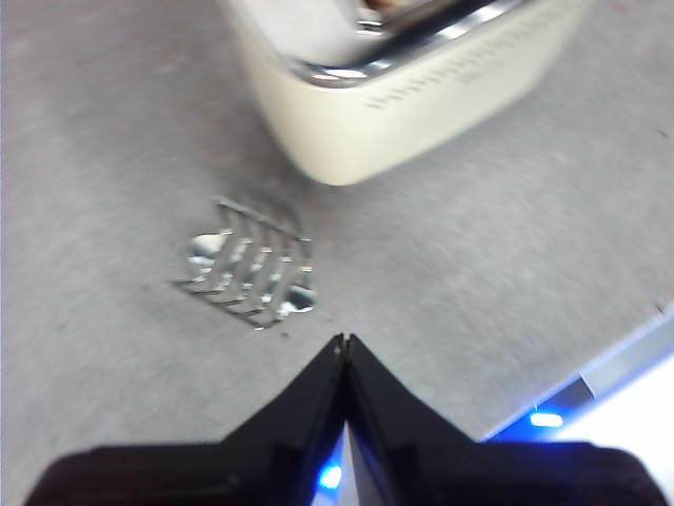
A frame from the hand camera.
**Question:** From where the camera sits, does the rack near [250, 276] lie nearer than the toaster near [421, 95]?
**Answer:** Nope.

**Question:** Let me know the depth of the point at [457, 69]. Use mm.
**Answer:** Roughly 292 millimetres.

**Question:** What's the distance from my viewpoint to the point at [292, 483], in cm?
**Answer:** 6.7 centimetres or so.

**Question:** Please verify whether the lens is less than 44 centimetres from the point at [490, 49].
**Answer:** Yep.

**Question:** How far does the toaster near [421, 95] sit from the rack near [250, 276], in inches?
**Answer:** That's roughly 8.1 inches.

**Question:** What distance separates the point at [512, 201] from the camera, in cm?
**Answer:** Close to 42.8 centimetres.

